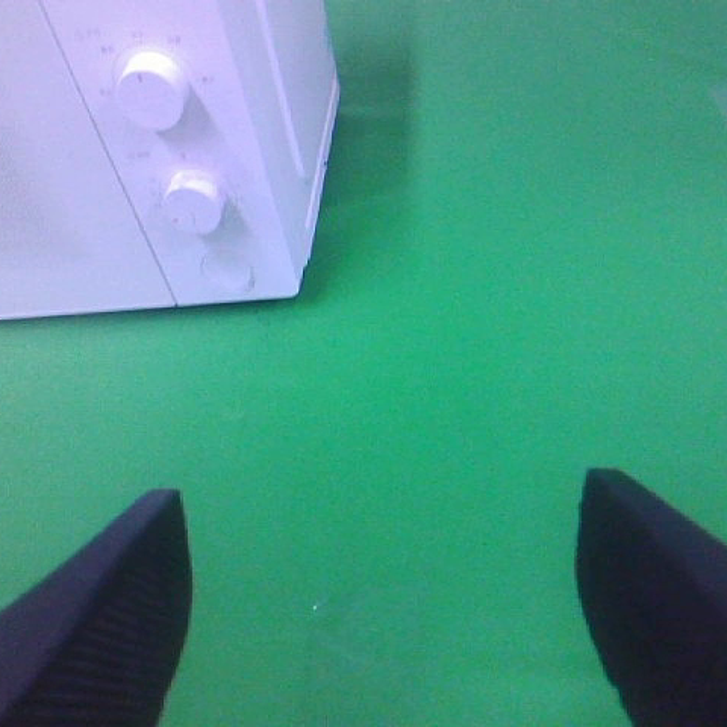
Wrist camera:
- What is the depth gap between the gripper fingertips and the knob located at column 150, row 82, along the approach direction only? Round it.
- 13 inches
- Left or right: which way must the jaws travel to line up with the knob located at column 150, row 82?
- left
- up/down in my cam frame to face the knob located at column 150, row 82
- up
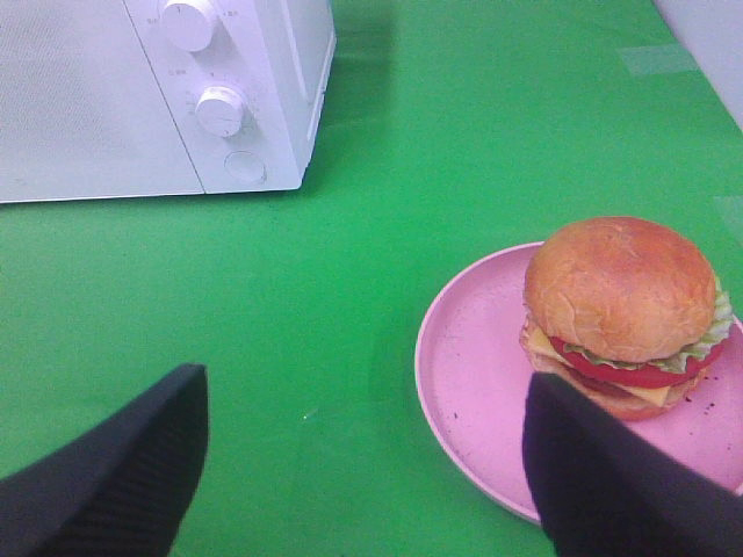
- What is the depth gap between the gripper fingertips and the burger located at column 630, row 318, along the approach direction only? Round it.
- 7 inches
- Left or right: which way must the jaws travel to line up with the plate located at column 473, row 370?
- right
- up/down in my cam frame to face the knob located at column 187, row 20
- up
